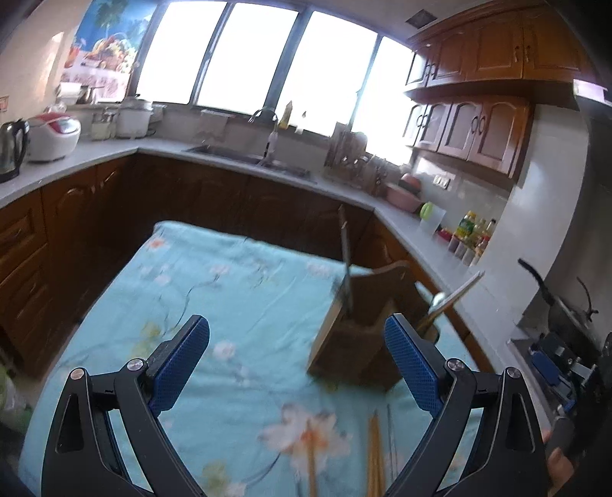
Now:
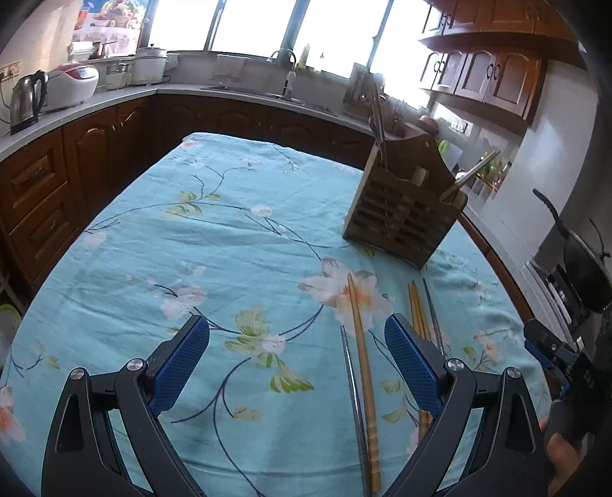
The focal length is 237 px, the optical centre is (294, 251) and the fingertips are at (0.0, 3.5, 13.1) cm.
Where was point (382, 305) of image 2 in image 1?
[338, 445]
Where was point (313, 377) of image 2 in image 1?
out of view
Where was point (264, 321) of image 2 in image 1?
[227, 473]
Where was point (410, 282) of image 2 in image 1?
[371, 414]
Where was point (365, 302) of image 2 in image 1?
[321, 445]
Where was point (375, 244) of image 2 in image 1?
[339, 375]
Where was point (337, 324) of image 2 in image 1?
[292, 471]
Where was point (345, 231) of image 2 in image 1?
[309, 367]
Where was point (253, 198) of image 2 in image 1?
[217, 331]
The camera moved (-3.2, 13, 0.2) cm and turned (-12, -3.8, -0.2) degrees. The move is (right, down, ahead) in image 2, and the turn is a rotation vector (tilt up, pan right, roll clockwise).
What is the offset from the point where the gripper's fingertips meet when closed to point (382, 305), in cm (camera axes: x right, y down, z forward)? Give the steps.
Same point in image 1: (338, 445)
Lens distortion: too large to triangulate
Depth by eye ≈ 25.4 cm
Right of the camera ≈ 10.2 cm
Down from the camera ≈ 6.3 cm
Offset = (right, down, depth) − fingertips = (10.2, 6.3, 25.4) − (0.0, 3.5, 13.1) = (10.2, 2.8, 12.3) cm
Between the fingers? no
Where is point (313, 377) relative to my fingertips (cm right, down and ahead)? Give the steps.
Same point in image 1: out of view, so can't triangulate
Depth by eye ≈ 17.3 cm
Right of the camera ≈ 1.6 cm
Down from the camera ≈ 10.4 cm
Offset = (right, down, depth) − fingertips = (1.6, 10.4, 17.3) − (0.0, 3.5, 13.1) = (1.6, 6.9, 4.2) cm
Between the fingers? no
